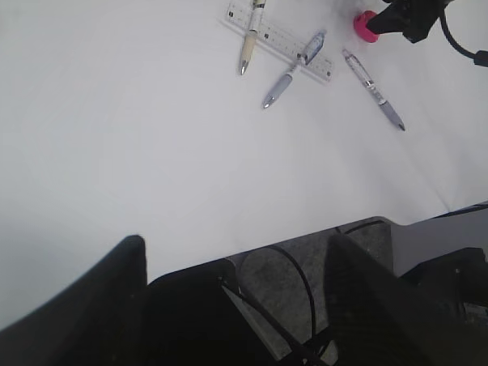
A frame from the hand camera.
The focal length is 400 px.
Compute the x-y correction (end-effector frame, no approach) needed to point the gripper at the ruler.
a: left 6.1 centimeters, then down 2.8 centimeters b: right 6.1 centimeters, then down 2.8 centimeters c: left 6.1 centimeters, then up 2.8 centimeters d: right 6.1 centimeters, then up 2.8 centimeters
d
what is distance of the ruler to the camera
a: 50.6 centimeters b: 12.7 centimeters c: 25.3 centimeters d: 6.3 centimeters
a
